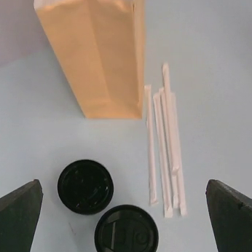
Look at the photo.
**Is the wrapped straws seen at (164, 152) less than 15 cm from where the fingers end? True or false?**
False

